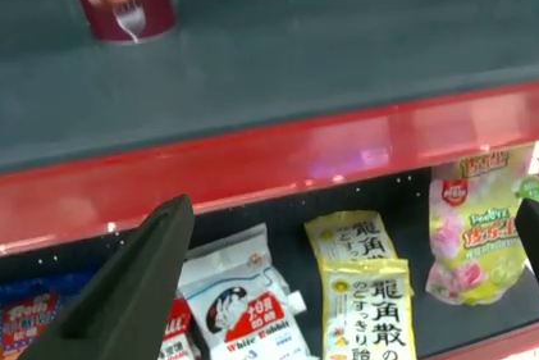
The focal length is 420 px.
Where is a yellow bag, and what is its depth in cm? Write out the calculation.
Pixel: (368, 299)
Endpoints: (323, 319), (412, 318)
Apparent size = √((412 - 323)² + (319 - 318)²) = 89 px
Real size ≈ 12.5 cm
Depth = focal length · real size / apparent size = 420 · 12.5 / 89 = 59.0 cm
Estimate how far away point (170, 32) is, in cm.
32.6
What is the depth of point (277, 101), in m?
0.243
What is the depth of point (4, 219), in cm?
21.4
